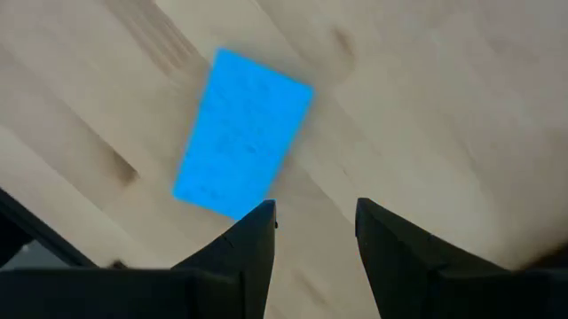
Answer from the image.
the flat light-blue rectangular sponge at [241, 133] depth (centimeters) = 18
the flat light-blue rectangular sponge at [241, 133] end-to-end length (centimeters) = 10
